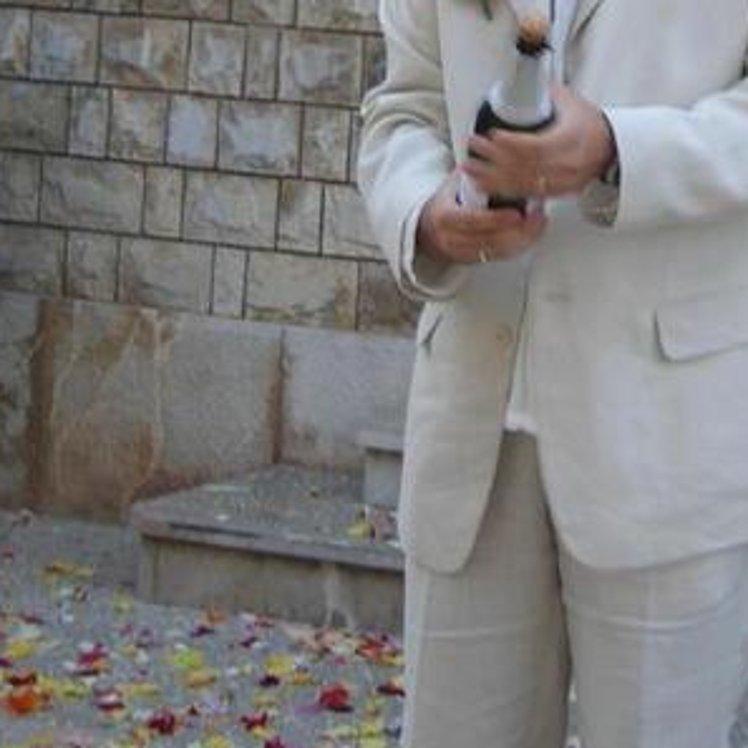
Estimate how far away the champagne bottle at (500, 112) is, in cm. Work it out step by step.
Opposite edges: (542, 21), (486, 207)
Physical span ≈ 18.4 cm
Span in pixels = sqrt((542 - 486)^2 + (207 - 21)^2) = 194 px
Focal length ≈ 3540 px
Distance from the camera = focal length * physical span / span in pixels = 3540 * 18.4 / 194 = 335.8 cm
